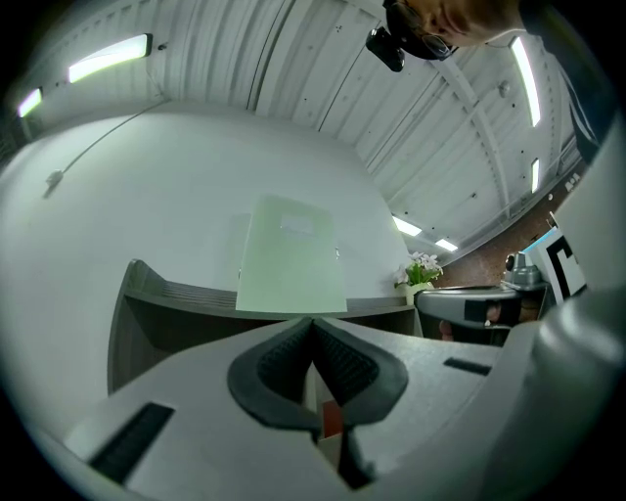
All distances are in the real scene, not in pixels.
* **point (399, 179) to point (304, 198) straight line:** 191 cm
* **camera range to point (229, 159):** 56 cm
* **point (350, 151) z-depth:** 129 cm
* **point (412, 229) observed depth:** 226 cm
* **farther from viewpoint point (424, 153) vs point (304, 198):** Point (424, 153)
* **Distance (point (406, 198), point (424, 153)):** 81 cm
* **more distant of point (399, 179) / point (406, 198):** Point (406, 198)
